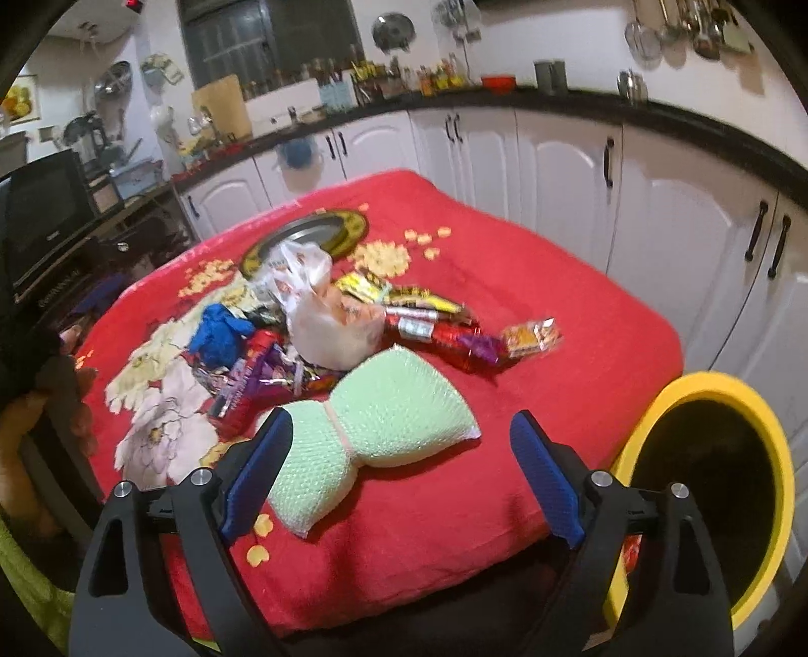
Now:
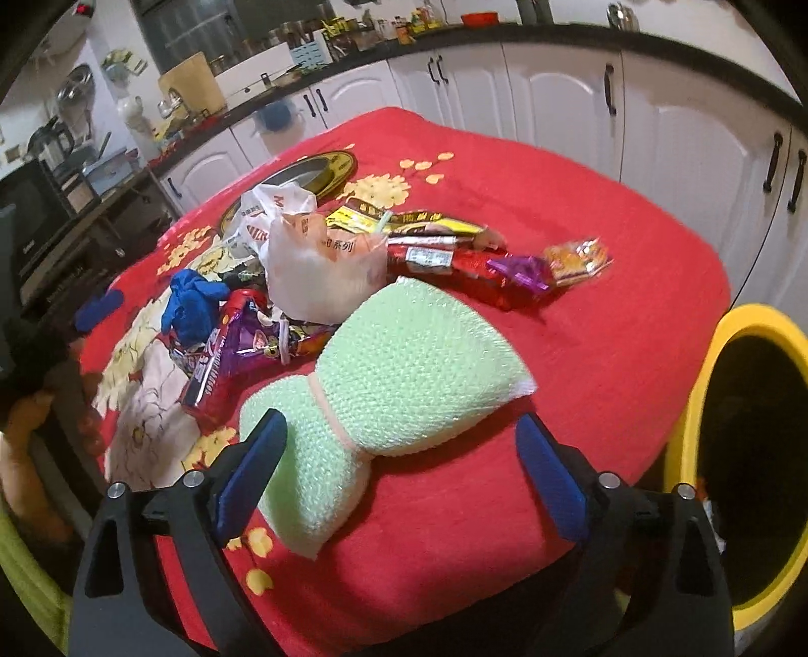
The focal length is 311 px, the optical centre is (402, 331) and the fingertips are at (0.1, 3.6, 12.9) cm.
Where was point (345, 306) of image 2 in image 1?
[349, 358]
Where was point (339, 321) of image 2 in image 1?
[343, 369]
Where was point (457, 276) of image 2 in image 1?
[435, 344]
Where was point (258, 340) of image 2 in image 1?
[277, 374]
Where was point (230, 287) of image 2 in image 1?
[255, 327]
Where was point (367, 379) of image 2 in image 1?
[368, 411]
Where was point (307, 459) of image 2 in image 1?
[319, 456]
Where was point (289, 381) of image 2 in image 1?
[307, 404]
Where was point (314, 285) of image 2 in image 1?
[328, 341]
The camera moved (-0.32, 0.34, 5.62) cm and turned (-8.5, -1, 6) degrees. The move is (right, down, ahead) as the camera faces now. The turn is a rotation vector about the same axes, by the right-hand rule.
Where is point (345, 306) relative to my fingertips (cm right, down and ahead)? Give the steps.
Same point in image 1: (349, 358)
Lens distortion: small
With the camera's turn undone = (349, 358) rotated by (8.5, 1, -6) degrees = (355, 317)
Shift in y = 317 - 306 = 11 px
Pixels from centre = 317 - 331 = -14 px
Depth = (focal length · move down - pixels from centre · move ahead) / shift = (311 · 0.34 - (-14) · 5.62) / 11 = (105.74 - (-78.68)) / 11 = 184.42 / 11 = 16.8 cm
Right of the camera = (x - centre x) · depth / focal length = (345 - 402) · 16.8 / 311 = -3.1 cm
Down from the camera = (y - centre y) · depth / focal length = (306 - 331) · 16.8 / 311 = -1.4 cm
From the fingertips = (right, down, depth) - fingertips = (-3.1, -1.4, 16.8) - (0.1, 3.6, 12.9) = (-3.2, -5.0, 3.9) cm
Would the fingertips close on that exact spot? no
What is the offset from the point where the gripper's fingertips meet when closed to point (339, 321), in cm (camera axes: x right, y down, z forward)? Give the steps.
Same point in image 1: (343, 369)
Lens distortion: small
With the camera's turn undone = (343, 369) rotated by (8.5, 1, -6) degrees = (351, 328)
Shift in x = 351 - 339 = 12 px
Pixels from centre = 351 - 402 = -51 px
Depth = (focal length · move right - pixels from centre · move ahead) / shift = (311 · (-0.32) - (-51) · 5.62) / 12 = (-99.52 - (-286.62)) / 12 = 187.1 / 12 = 15.6 cm
Right of the camera = (x - centre x) · depth / focal length = (339 - 402) · 15.6 / 311 = -3.2 cm
Down from the camera = (y - centre y) · depth / focal length = (321 - 331) · 15.6 / 311 = -0.5 cm
From the fingertips = (right, down, depth) - fingertips = (-3.2, -0.5, 15.6) - (0.1, 3.6, 12.9) = (-3.3, -4.1, 2.7) cm
Would the fingertips close on that exact spot? no
